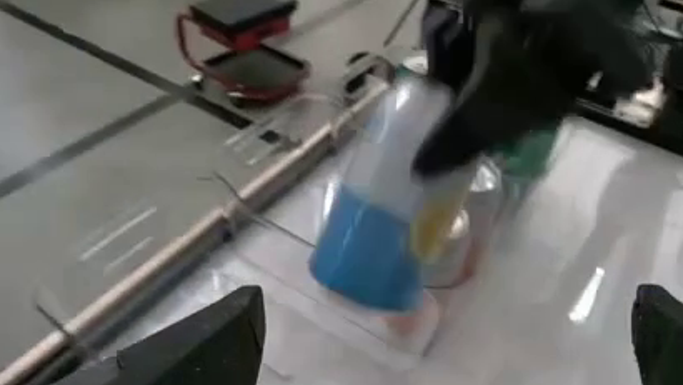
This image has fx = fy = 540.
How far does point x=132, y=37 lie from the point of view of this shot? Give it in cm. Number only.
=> 271.6
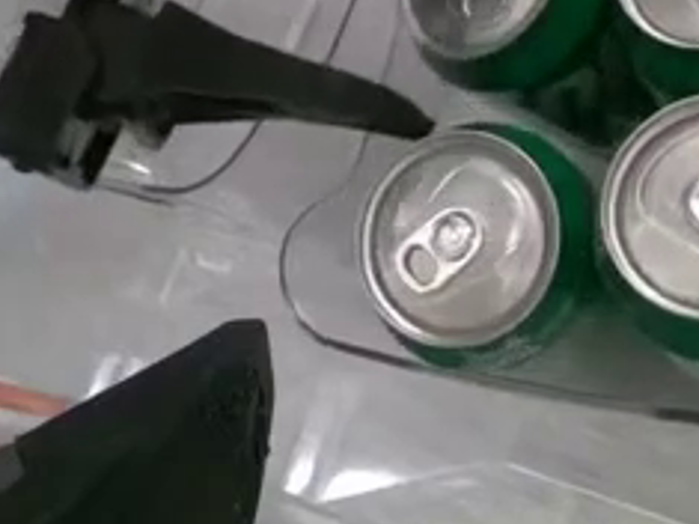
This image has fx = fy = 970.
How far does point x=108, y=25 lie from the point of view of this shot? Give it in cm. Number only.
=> 23.4
